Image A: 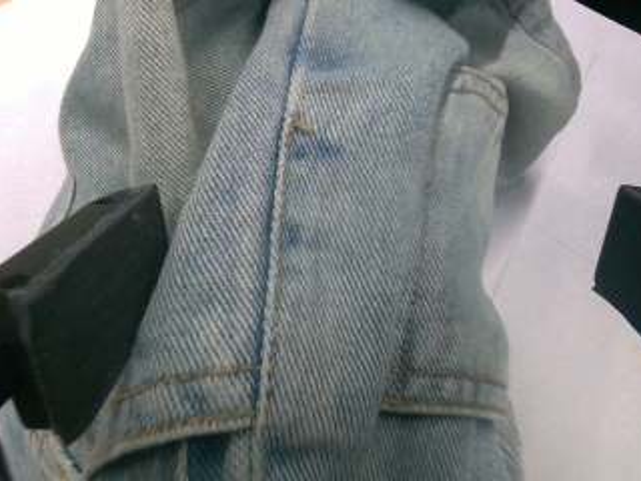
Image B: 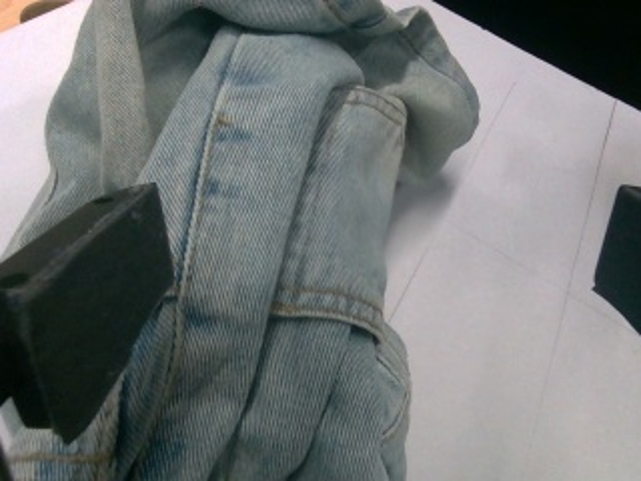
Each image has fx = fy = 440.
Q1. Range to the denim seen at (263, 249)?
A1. 12.3 centimetres.

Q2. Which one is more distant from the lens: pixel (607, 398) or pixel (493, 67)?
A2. Pixel (493, 67), it's more distant.

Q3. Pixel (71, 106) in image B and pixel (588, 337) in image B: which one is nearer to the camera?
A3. Pixel (71, 106) in image B is the nearer one.

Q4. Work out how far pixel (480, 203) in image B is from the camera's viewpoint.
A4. Maybe 29.1 centimetres.

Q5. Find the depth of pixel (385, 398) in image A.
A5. Roughly 9.0 centimetres.

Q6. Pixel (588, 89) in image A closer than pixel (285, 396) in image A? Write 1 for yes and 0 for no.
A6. 0

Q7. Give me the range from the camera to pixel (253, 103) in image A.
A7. I'd say 9.5 centimetres.

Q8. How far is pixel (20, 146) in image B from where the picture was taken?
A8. About 25.3 centimetres from the camera.

